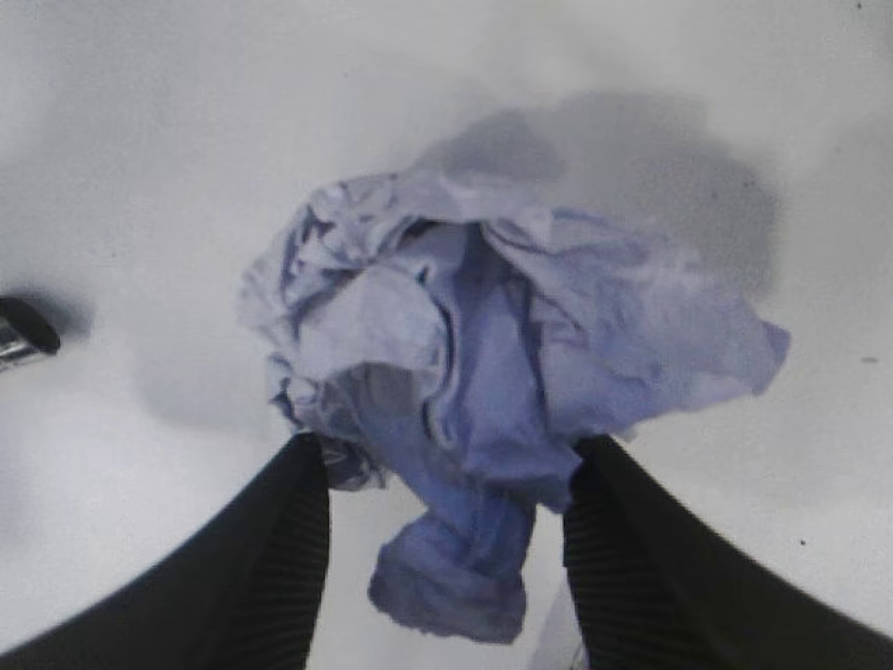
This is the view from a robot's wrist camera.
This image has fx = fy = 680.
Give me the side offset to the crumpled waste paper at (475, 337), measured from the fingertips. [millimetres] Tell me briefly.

Something like 4mm right.

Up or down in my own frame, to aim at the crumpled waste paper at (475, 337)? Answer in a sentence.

Shift up.

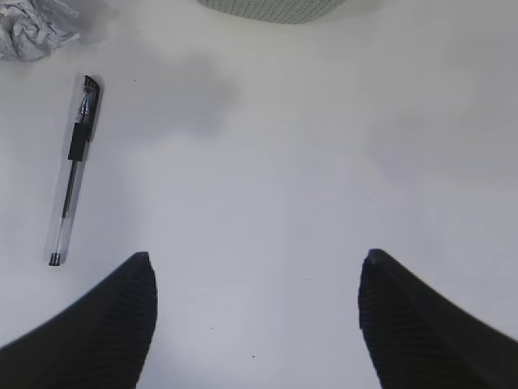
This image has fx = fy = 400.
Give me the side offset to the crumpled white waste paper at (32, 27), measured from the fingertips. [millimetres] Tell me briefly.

Something like 155mm left.

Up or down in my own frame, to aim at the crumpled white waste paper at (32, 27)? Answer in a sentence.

Shift up.

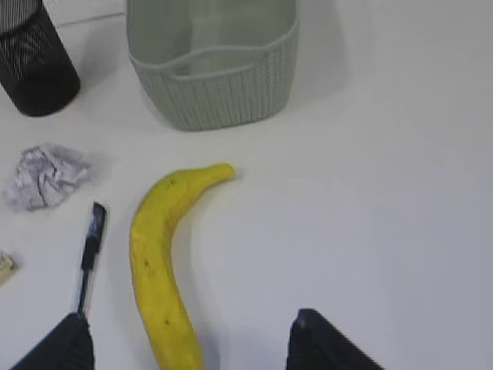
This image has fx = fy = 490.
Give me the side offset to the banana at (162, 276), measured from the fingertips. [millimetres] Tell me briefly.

Something like 14mm left.

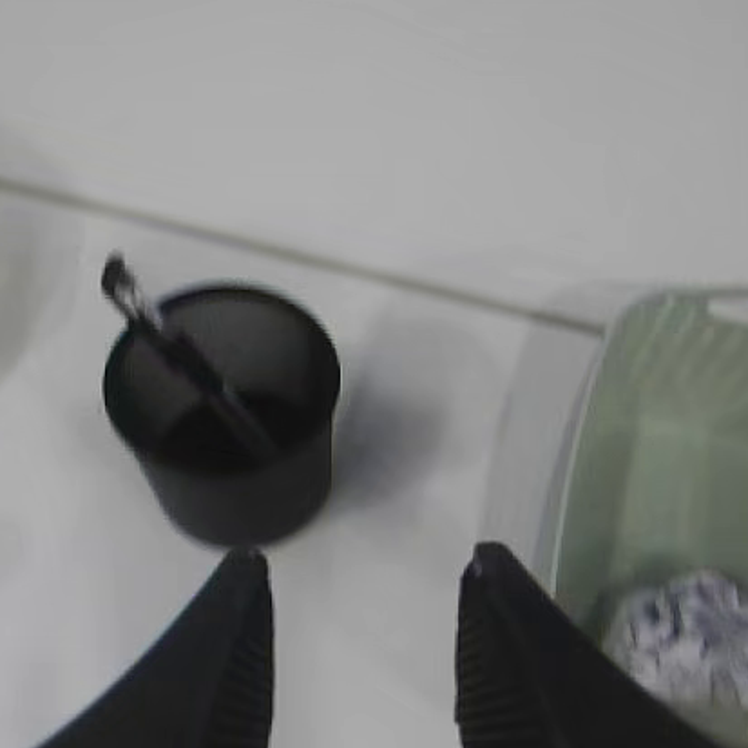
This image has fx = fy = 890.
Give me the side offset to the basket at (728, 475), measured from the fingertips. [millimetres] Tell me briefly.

Something like 174mm right.

